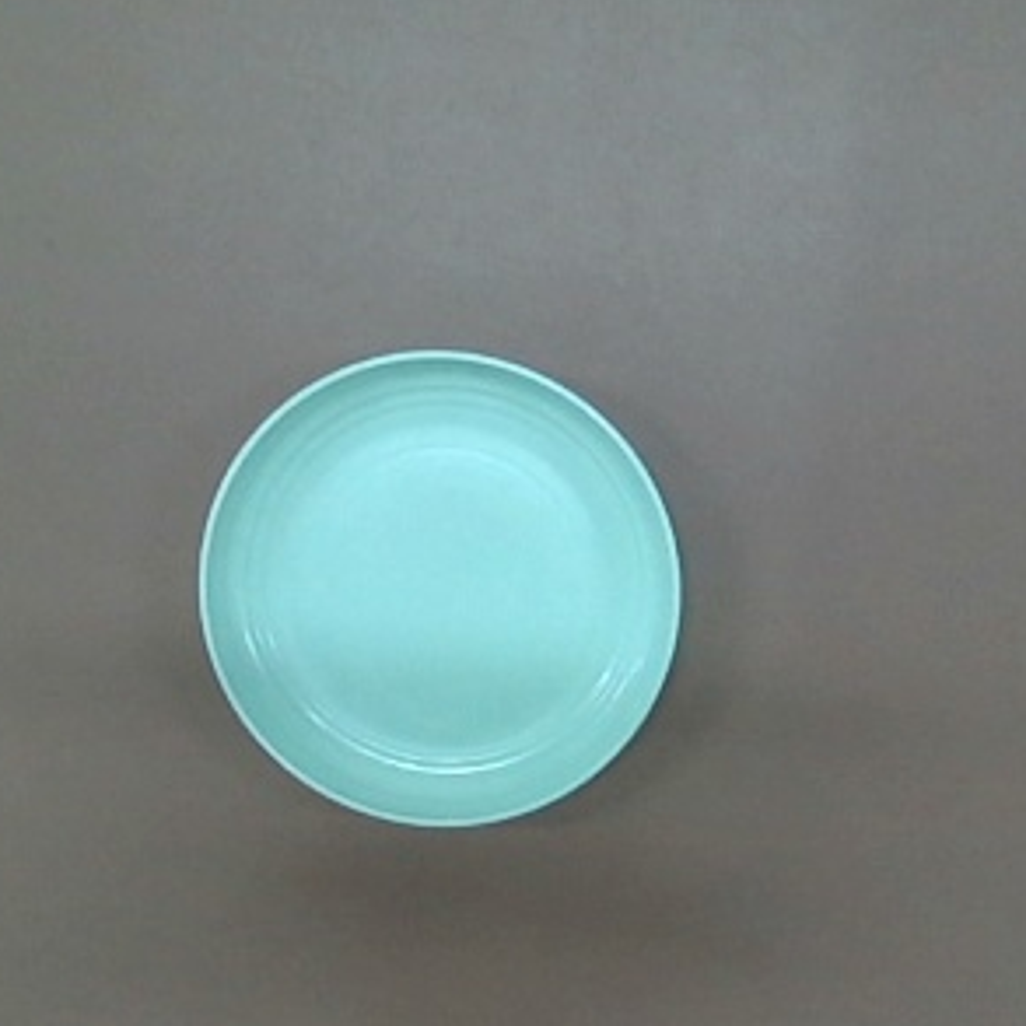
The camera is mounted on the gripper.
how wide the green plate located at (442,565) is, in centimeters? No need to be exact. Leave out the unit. 20
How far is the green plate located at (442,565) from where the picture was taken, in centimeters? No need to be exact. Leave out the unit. 58
